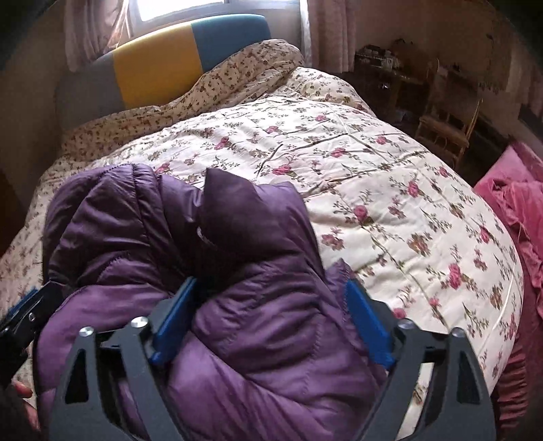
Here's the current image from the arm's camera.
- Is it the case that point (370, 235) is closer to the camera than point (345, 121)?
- yes
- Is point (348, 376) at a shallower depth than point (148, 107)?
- yes
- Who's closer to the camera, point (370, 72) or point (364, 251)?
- point (364, 251)
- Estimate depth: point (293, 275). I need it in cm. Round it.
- roughly 11 cm
